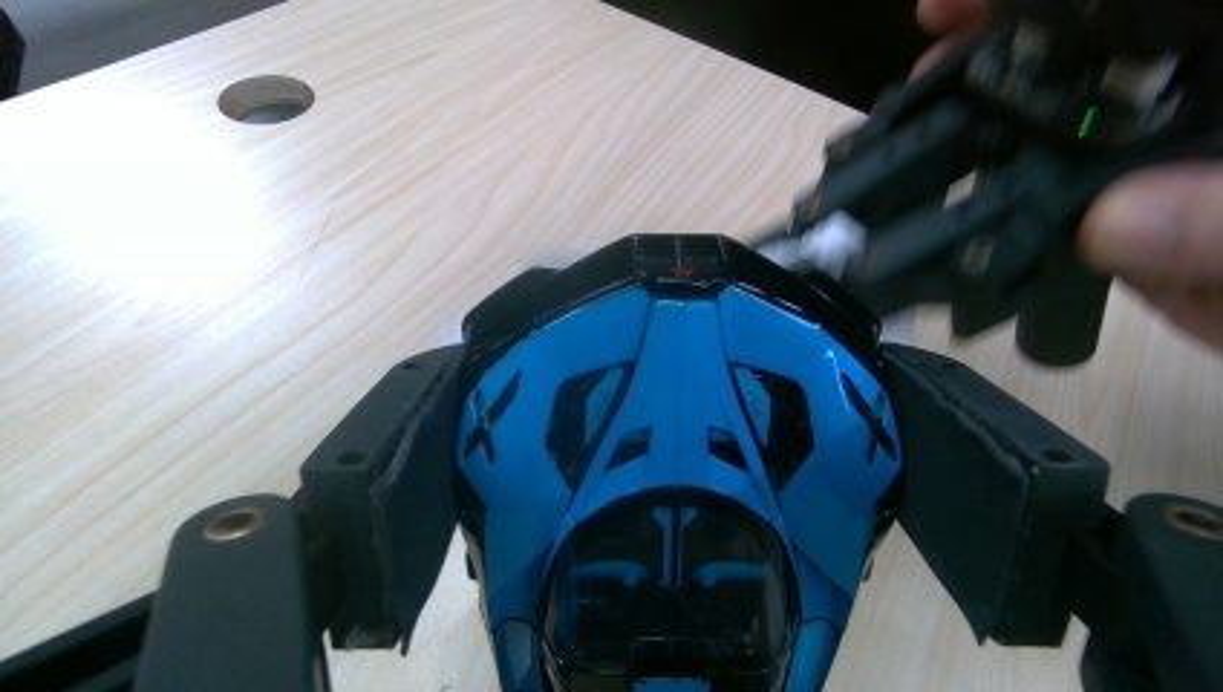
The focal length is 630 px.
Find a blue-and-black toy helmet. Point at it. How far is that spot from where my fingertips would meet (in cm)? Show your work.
Where the fingertips would meet: at (665, 387), depth ≈ 11.4 cm
Blue-and-black toy helmet: at (676, 448), depth ≈ 7.6 cm
Forward = object depth - fingertip depth = 7.6 - 11.4 = -3.8 cm
Right of the fingertips ≈ -0.2 cm
Down from the fingertips ≈ 0.5 cm
Straight-line distance = sqrt(forward^2 + right^2 + down^2) = sqrt((-3.8)^2 + (-0.2)^2 + 0.5^2) = 3.8 cm
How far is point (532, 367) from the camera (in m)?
0.078
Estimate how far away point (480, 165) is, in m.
0.336
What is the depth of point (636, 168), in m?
0.353
